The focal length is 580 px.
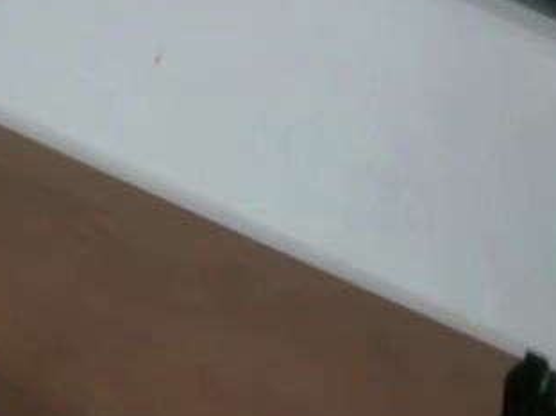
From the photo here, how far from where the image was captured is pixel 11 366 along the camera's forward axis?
1.426ft

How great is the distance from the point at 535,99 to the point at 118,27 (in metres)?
0.472

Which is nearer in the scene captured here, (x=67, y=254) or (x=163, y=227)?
(x=67, y=254)

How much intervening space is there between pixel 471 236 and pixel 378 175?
5.35 inches

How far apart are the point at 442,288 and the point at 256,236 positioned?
243mm

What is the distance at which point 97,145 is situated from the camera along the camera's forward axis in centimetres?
72.6

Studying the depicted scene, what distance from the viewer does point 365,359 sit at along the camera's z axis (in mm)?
623

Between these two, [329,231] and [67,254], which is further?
[329,231]

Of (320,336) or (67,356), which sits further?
(320,336)

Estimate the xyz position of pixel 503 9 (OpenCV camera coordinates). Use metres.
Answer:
(0.234, -0.207, 0.613)

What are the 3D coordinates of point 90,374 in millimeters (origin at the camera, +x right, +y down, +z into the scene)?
(-151, 133, 461)

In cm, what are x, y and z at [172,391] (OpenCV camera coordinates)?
(-8.8, 15.2, 48.0)

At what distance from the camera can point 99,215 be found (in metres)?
0.645

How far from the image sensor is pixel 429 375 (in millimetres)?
646

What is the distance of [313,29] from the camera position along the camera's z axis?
634mm

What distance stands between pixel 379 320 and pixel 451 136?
228mm

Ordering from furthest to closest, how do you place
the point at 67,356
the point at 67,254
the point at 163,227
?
the point at 163,227 > the point at 67,254 > the point at 67,356

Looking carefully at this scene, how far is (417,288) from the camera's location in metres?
0.754

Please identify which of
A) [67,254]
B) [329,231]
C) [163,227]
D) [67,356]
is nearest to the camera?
[67,356]

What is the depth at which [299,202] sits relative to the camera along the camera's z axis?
72.2cm

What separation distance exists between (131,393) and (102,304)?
0.337 feet

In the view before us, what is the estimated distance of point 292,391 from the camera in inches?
21.18

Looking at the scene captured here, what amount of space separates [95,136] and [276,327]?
1.095 ft
